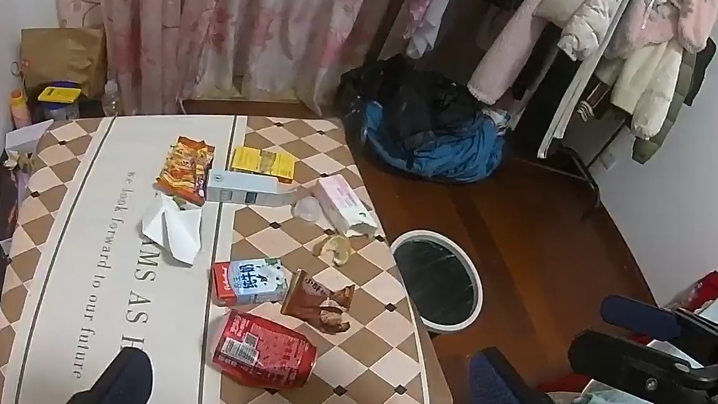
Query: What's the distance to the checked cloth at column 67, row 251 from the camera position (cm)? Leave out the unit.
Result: 44.1
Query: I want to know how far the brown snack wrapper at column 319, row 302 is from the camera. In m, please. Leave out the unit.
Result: 0.469
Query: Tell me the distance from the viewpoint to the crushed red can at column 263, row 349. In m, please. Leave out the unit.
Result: 0.389
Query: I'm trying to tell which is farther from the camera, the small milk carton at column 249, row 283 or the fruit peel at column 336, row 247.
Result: fruit peel
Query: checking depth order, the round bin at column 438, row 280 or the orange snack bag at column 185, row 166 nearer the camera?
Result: orange snack bag
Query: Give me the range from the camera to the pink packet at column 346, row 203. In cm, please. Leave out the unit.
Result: 56.7
